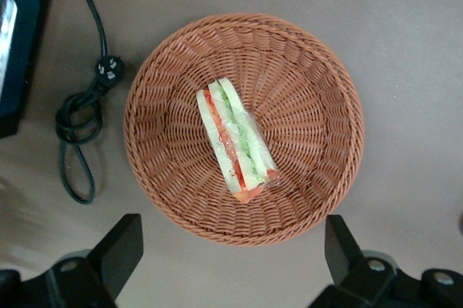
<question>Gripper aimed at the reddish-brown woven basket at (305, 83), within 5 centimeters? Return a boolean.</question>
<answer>False</answer>
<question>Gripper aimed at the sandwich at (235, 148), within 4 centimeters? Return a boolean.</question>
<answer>True</answer>
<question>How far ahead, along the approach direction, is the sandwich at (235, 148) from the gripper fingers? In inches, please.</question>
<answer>6.8 inches.</answer>
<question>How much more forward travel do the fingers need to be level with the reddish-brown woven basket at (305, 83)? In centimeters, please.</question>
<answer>24.9 centimeters.</answer>
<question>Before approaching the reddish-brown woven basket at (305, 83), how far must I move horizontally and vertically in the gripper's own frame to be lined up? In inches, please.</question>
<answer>2.9 inches to the right, 2.3 inches up.</answer>
